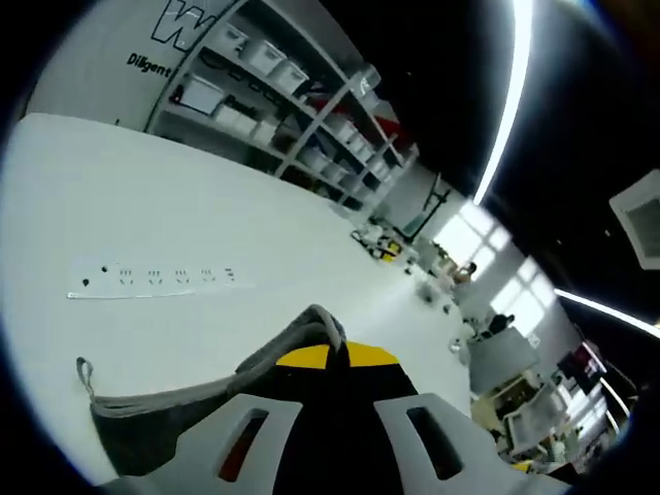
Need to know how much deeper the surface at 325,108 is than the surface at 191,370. 184 cm.
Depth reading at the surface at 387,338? 47 cm.
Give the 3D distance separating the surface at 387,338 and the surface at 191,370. 42 cm.
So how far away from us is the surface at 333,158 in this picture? 365 cm.
